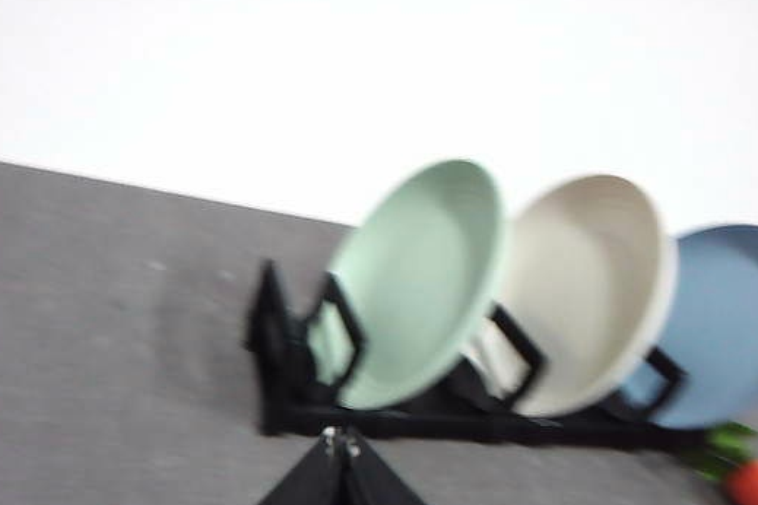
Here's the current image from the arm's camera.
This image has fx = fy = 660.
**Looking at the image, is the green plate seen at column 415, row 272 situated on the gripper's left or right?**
right

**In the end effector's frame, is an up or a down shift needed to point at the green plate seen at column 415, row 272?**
down

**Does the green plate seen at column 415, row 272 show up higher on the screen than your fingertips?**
yes

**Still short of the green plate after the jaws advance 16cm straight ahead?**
yes

